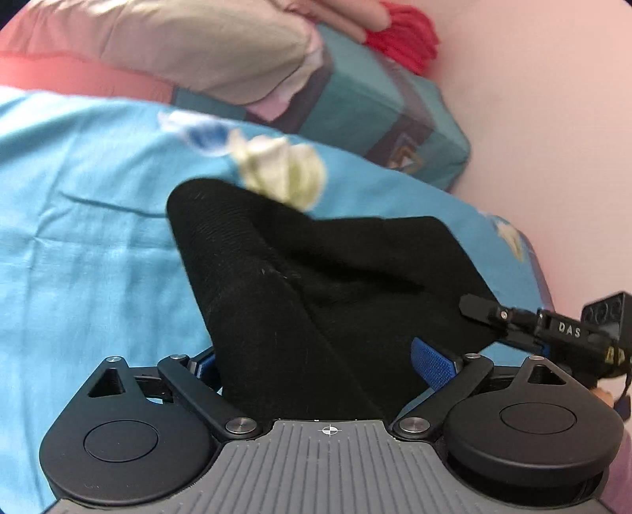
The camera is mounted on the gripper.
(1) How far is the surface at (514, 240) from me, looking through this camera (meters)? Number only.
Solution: 0.619
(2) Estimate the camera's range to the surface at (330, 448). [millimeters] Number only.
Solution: 55
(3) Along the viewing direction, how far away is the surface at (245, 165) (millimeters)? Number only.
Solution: 266
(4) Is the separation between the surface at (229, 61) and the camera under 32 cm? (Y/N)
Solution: N
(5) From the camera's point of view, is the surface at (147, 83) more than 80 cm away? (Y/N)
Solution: N
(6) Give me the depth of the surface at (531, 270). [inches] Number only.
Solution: 24.6
